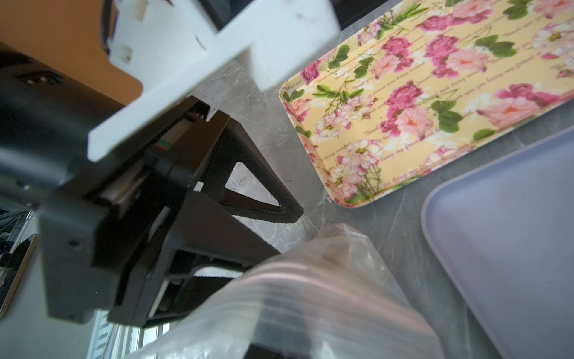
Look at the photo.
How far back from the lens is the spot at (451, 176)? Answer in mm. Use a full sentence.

The camera is separated from the spot at (451, 176) by 167 mm.

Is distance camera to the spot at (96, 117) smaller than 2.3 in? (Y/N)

N

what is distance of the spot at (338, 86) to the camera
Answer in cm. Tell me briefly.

The spot at (338, 86) is at a depth of 26.5 cm.

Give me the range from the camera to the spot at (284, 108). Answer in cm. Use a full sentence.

The distance between the lens and the spot at (284, 108) is 27.4 cm.

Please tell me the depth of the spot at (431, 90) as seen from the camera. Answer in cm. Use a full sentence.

Relative to the camera, the spot at (431, 90) sits at a depth of 20.4 cm.

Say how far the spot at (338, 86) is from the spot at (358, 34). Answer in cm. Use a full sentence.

A straight line from the spot at (338, 86) to the spot at (358, 34) would be 8.1 cm long.

